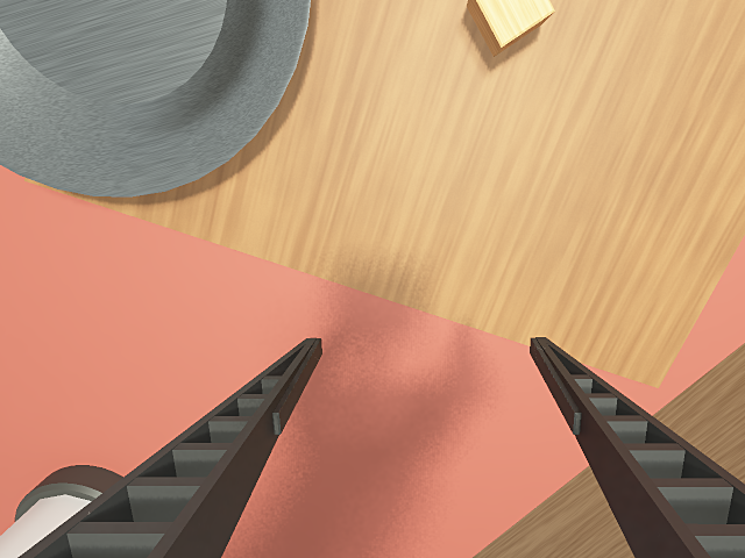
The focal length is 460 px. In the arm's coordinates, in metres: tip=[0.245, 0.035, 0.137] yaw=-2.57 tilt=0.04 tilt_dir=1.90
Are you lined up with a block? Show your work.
Block: pixel (508, 20)
Spot straight below the gripper: (427, 242)
Offset right in the image ≈ 0.039 m
Offset up in the image ≈ 0.115 m
Image right, in the arm's axes = (cos(yaw), sin(yaw)) = (cos(-2.57), sin(-2.57)) = (-0.841, -0.541)
Image up, in the arm's axes = (-sin(yaw), cos(yaw)) = (0.541, -0.841)
Move = offset right * image right + offset up * image up = 0.039 * (-0.841, -0.541) + 0.115 * (0.541, -0.841) = (0.029, -0.118) m
Target = tip + move = (0.245, 0.035) + (0.029, -0.118) = (0.274, -0.083) m
Length of the move = sqrt(0.029^2 + (-0.118)^2) = 0.122 m
Lined up (within 0.02 m)? 0.122 >= 0.02, so no
